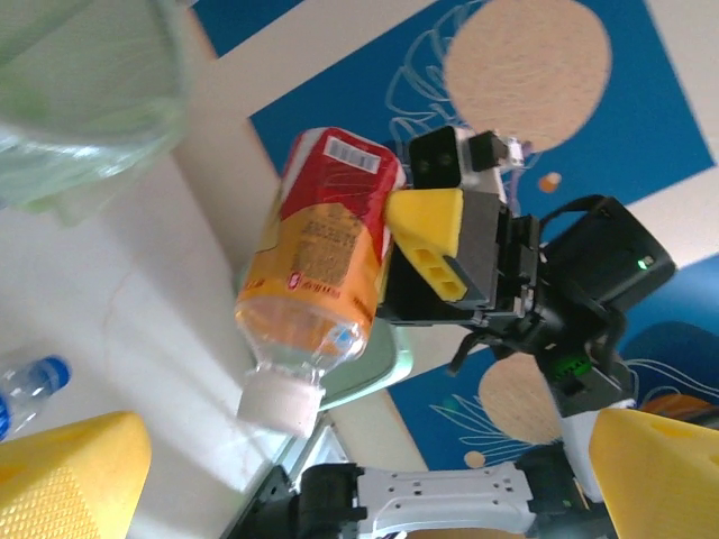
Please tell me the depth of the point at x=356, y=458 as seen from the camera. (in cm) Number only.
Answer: 85
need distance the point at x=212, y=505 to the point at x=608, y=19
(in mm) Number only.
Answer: 837
